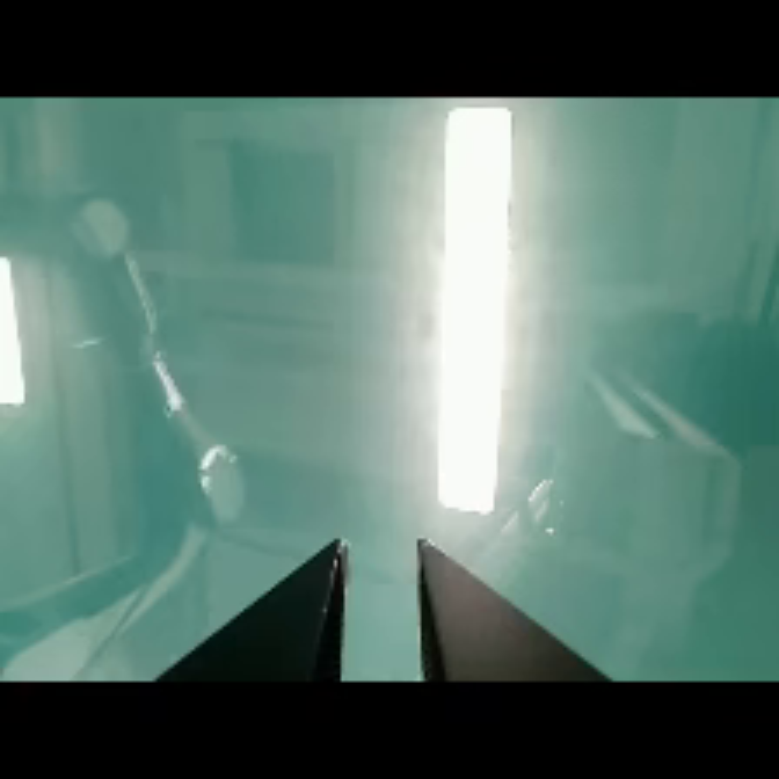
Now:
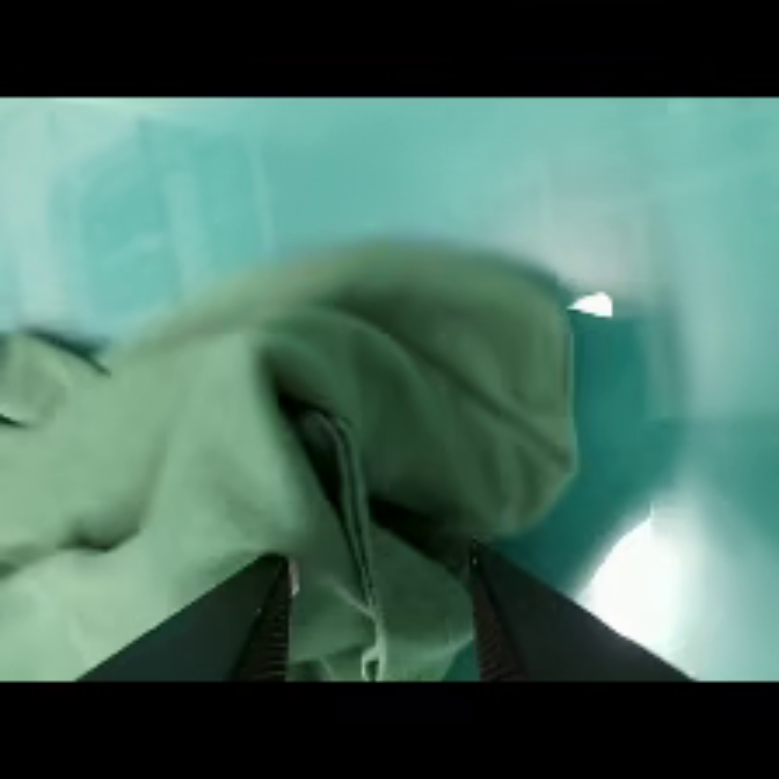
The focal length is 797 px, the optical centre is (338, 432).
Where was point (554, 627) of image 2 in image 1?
on the gripper
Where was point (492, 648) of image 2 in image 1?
on the gripper
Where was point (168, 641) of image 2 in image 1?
on the gripper
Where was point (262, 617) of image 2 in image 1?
on the gripper
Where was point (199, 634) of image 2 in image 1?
on the gripper
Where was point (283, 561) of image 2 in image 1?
on the gripper
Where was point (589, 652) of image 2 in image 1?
on the gripper
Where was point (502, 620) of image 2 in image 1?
on the gripper
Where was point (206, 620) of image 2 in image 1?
on the gripper
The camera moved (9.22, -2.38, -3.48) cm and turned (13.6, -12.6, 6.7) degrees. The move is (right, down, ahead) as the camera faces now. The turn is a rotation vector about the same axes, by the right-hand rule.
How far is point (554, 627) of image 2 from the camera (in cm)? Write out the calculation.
In image 1: it moves with the camera, so can't triangulate
Depth: about 12.2 cm
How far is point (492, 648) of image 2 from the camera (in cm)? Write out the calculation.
In image 1: it moves with the camera, so can't triangulate
Depth: about 14.4 cm
